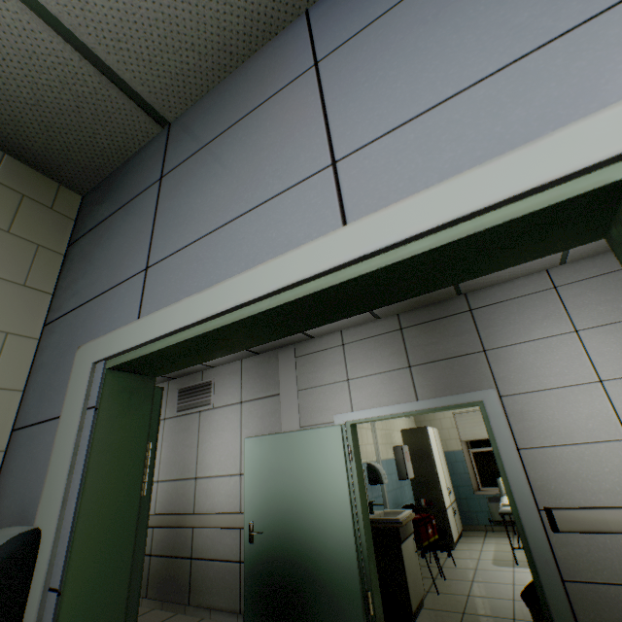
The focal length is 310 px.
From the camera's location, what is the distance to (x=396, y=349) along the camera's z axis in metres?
3.87

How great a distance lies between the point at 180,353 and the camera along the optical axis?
3.44ft

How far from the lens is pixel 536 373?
306 cm

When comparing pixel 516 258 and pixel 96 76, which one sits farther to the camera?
pixel 96 76

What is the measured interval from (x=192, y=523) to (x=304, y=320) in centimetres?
504

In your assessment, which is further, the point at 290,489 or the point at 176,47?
the point at 290,489

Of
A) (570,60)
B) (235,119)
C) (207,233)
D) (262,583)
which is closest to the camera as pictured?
(570,60)

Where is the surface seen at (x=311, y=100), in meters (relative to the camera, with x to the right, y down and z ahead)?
(0.00, -0.68, 1.00)

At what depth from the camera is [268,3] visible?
3.92 ft

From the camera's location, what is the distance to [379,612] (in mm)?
3156

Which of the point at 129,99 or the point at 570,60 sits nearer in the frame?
the point at 570,60

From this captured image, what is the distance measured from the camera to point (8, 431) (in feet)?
4.38

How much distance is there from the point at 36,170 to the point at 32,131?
0.87 feet

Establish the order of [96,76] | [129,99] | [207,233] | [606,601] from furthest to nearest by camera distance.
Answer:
[606,601], [129,99], [96,76], [207,233]

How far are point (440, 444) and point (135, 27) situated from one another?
818cm

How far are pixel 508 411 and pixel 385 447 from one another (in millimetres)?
3117

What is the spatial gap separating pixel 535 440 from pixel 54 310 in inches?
151

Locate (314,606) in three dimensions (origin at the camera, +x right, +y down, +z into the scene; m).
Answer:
(0.04, 3.09, 3.25)

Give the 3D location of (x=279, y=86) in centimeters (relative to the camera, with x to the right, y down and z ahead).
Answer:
(-12, -82, 114)

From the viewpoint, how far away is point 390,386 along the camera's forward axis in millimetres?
3758

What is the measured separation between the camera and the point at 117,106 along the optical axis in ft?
4.84

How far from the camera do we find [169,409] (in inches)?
223

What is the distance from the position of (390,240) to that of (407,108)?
1.26ft
